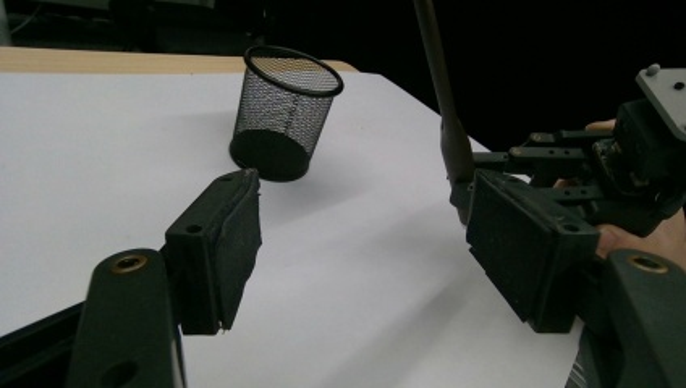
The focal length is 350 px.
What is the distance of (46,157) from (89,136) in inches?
1.57

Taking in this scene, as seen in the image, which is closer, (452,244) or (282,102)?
(282,102)

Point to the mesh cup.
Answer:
[282,113]

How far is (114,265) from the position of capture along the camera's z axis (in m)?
0.068

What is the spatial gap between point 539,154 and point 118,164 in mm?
325

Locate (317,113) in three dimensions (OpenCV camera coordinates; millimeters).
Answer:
(-22, -70, 304)

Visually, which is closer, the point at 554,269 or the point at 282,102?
the point at 554,269

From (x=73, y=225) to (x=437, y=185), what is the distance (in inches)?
14.62

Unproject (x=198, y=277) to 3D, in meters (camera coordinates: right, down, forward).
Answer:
(-0.030, 0.017, 0.073)

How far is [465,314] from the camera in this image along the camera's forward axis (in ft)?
0.969

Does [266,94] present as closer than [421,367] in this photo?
No

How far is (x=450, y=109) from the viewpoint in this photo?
18.8 cm

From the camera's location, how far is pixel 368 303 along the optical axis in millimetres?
269

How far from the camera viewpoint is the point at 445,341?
0.876 ft

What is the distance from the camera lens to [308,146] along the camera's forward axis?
0.329 metres

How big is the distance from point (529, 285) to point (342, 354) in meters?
0.180

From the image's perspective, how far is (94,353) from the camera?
1.95 inches

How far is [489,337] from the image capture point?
286 millimetres
